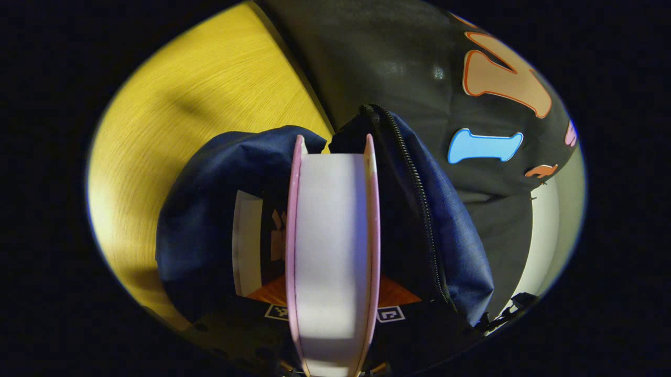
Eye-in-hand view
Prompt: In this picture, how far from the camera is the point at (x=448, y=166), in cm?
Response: 41.5 centimeters.

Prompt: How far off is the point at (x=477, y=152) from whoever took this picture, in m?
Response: 0.331 meters.

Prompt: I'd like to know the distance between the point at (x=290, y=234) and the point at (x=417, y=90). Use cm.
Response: 31.4 centimeters.

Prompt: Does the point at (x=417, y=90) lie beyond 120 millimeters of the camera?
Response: Yes.

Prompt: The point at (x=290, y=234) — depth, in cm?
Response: 6.8 centimeters.

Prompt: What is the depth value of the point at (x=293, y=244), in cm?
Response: 6.8 centimeters.

